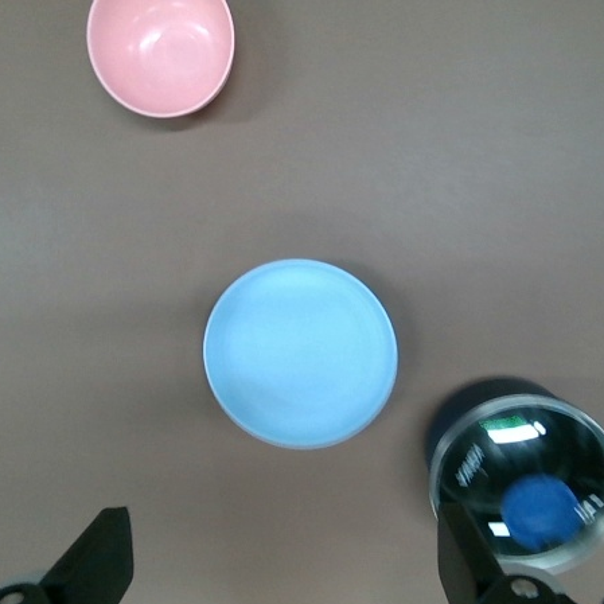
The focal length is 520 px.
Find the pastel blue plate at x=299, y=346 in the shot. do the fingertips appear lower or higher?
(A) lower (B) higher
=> (A)
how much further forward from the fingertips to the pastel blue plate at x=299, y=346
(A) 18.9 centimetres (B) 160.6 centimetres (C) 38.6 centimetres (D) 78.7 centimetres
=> (C)
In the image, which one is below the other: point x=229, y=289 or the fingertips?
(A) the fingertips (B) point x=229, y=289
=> (A)
